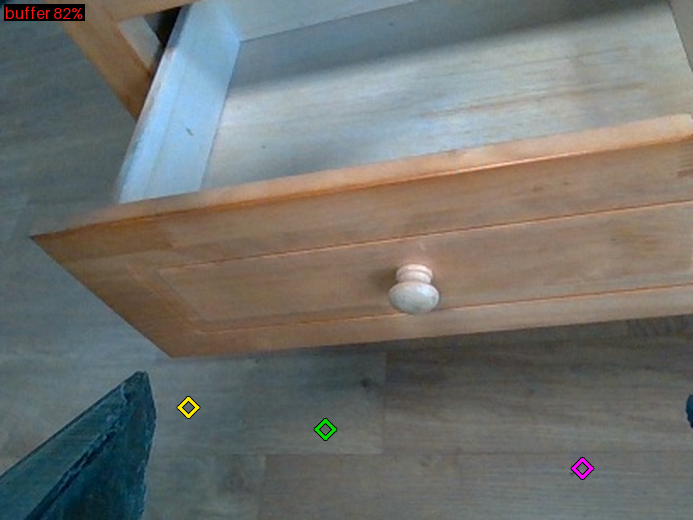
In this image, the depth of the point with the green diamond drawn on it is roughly 0.684 m.
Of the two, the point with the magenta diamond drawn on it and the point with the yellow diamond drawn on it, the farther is the point with the yellow diamond drawn on it.
